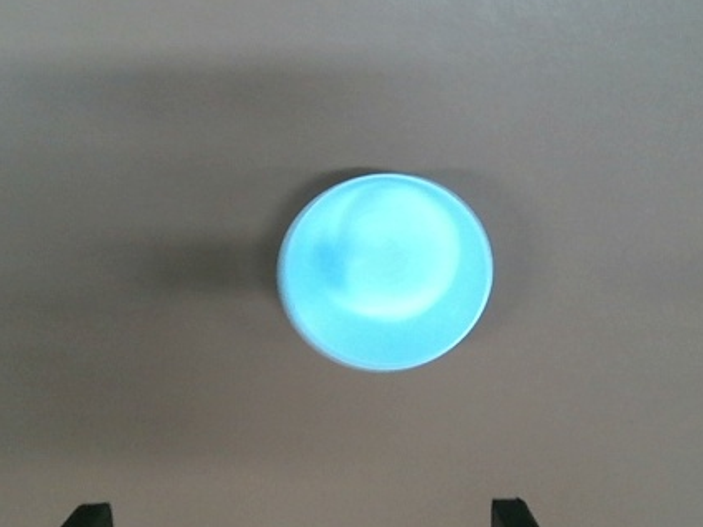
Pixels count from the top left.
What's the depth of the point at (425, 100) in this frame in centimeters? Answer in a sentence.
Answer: It's roughly 38.4 centimetres from the lens.
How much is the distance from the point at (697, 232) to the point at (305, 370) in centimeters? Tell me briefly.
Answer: Roughly 27.0 centimetres.
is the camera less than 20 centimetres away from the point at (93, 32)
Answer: No
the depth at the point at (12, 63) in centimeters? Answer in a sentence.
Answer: It's 38.3 centimetres away.
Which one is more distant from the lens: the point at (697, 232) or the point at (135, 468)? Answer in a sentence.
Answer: It's the point at (135, 468).
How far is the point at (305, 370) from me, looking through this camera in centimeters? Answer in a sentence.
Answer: The camera is 44.5 centimetres from the point at (305, 370).
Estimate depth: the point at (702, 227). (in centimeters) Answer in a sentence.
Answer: It's 40.5 centimetres away.
